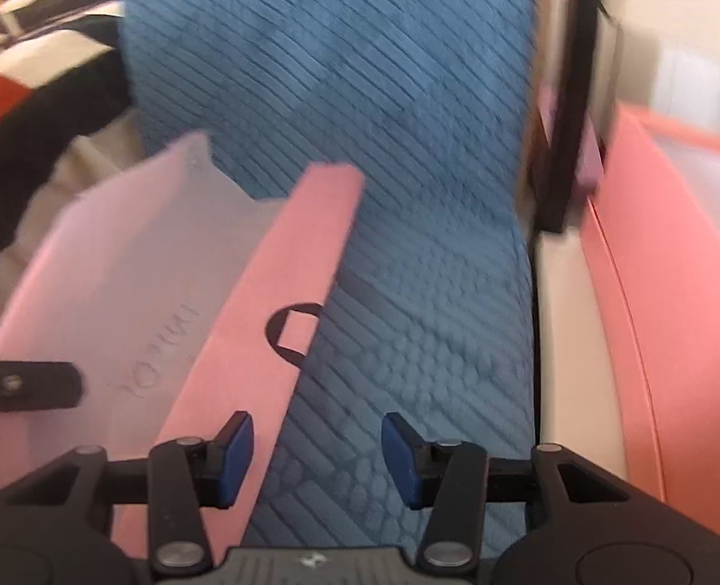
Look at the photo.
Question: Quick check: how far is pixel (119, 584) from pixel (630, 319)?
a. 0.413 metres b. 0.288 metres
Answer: b

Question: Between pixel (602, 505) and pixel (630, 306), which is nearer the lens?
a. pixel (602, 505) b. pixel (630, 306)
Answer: a

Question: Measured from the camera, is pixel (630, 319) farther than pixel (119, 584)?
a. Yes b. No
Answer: a

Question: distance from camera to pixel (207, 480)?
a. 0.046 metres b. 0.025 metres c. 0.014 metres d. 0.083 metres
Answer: d

